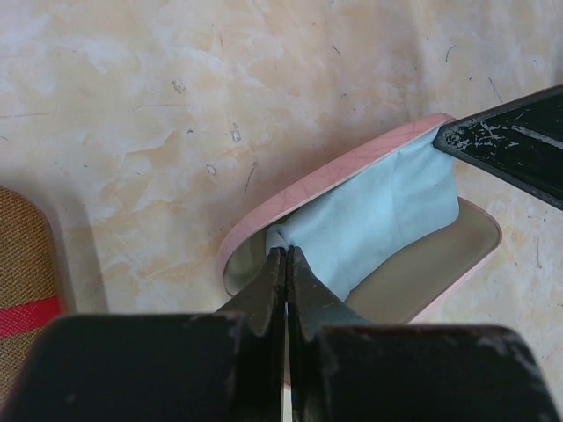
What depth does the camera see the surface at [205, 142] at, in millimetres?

184

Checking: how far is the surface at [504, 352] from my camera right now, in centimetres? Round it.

3

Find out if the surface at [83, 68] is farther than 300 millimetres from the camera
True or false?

false

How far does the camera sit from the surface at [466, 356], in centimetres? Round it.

3

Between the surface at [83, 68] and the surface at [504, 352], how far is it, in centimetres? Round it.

20

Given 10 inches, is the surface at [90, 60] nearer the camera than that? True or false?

true

